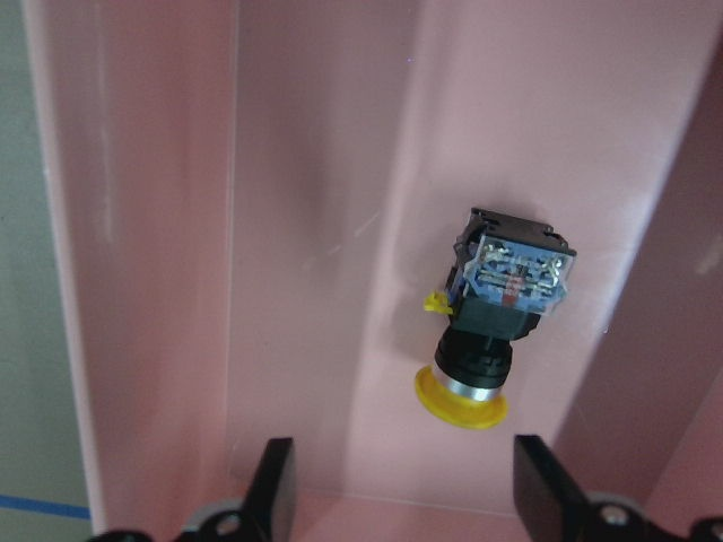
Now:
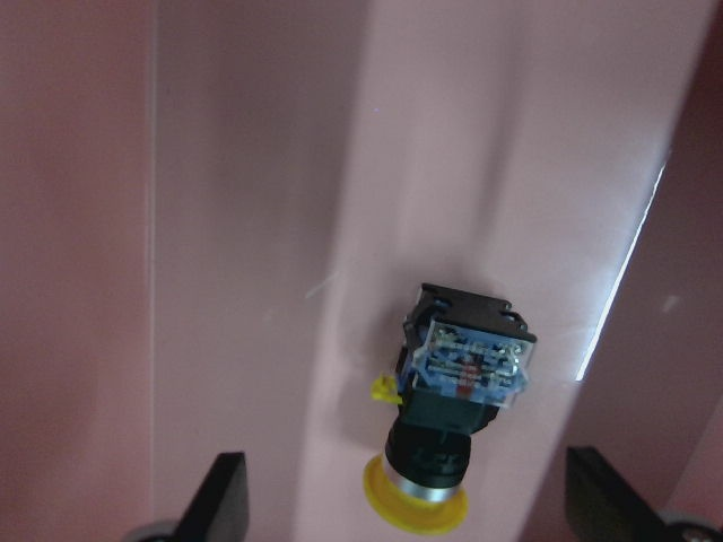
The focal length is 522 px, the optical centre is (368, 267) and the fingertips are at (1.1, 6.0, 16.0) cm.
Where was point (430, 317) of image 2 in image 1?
[481, 234]
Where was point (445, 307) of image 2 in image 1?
[494, 226]
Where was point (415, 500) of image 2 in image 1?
[461, 399]
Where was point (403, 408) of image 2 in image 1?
[454, 316]
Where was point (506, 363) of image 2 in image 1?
[548, 275]
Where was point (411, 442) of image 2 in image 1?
[460, 346]
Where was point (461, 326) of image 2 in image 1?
[509, 241]
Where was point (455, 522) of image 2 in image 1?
[497, 419]
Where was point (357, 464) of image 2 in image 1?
[408, 374]
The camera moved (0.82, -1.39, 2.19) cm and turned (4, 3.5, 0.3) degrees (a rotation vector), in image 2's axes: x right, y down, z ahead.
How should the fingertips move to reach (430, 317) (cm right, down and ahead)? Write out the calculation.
Same point in image 1: (481, 234)
Lens distortion: small
Corrected for the turn = (481, 234) rotated by (-4, -3.5, -0.3) degrees = (448, 270)
Disparity in y = 270 - 317 = -47 px
Pixels from centre = 270 - 267 = 3 px
Depth = (focal length × move down - pixels from centre × move ahead) / disparity = (522 × (-1.39) - 3 × 2.19) / (-47) = (-725.58 - 6.57) / (-47) = -732.15 / (-47) = 15.6 cm
Right of the camera = (x - centre x) × depth / focal length = (430 - 368) × 15.6 / 522 = 1.9 cm
Down from the camera = (y - centre y) × depth / focal length = (317 - 267) × 15.6 / 522 = 1.5 cm
Offset = (right, down, depth) - fingertips = (1.9, 1.5, 15.6) - (1.1, 6.0, 16.0) = (0.8, -4.5, -0.4) cm
Between the fingers? no
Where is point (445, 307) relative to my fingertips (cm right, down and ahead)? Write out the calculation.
Same point in image 1: (494, 226)
Lens distortion: small
Corrected for the turn = (494, 226) rotated by (-4, -3.5, -0.3) degrees = (460, 262)
Disparity in y = 262 - 307 = -45 px
Pixels from centre = 262 - 267 = -5 px
Depth = (focal length × move down - pixels from centre × move ahead) / disparity = (522 × (-1.39) - (-5) × 2.19) / (-45) = (-725.58 - (-10.95)) / (-45) = -714.63 / (-45) = 15.9 cm
Right of the camera = (x - centre x) × depth / focal length = (445 - 368) × 15.9 / 522 = 2.3 cm
Down from the camera = (y - centre y) × depth / focal length = (307 - 267) × 15.9 / 522 = 1.2 cm
Offset = (right, down, depth) - fingertips = (2.3, 1.2, 15.9) - (1.1, 6.0, 16.0) = (1.2, -4.8, -0.1) cm
Between the fingers? no
